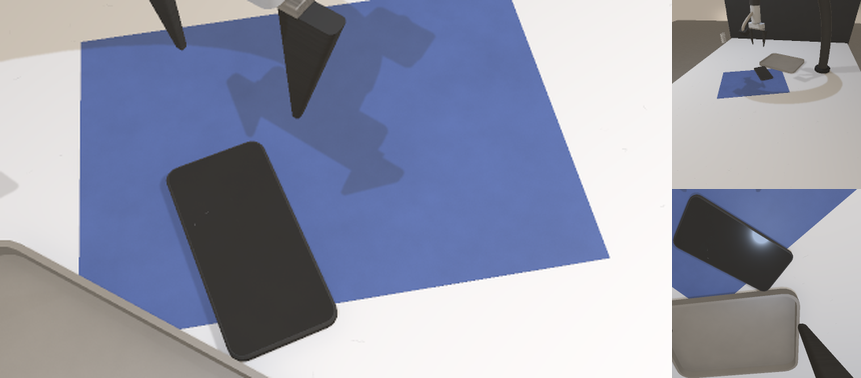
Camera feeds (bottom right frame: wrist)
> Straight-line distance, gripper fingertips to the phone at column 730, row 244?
6.6in
